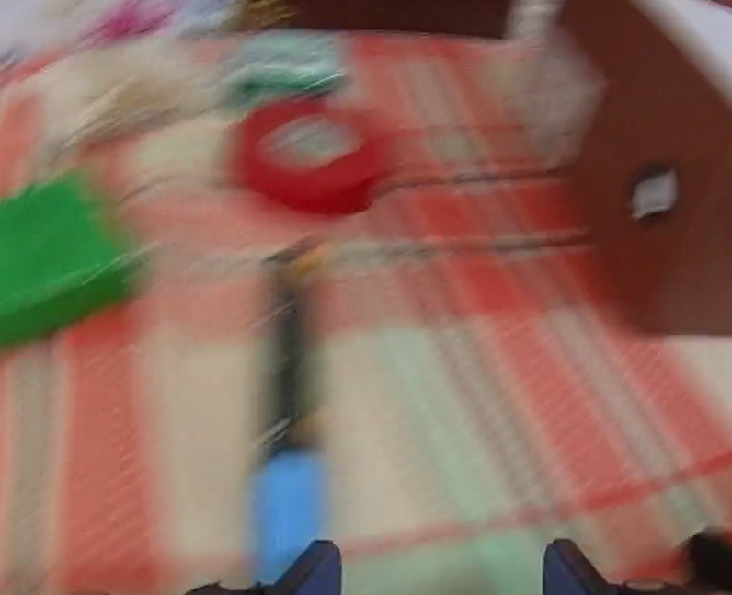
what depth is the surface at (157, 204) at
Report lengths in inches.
Roughly 10.7 in

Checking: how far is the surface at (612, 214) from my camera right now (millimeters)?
Roughly 275 mm

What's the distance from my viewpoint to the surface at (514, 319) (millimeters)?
Roughly 253 mm

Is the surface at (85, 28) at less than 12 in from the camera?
No

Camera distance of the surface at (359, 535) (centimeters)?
Roughly 17.8 cm

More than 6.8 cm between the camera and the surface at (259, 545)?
Yes

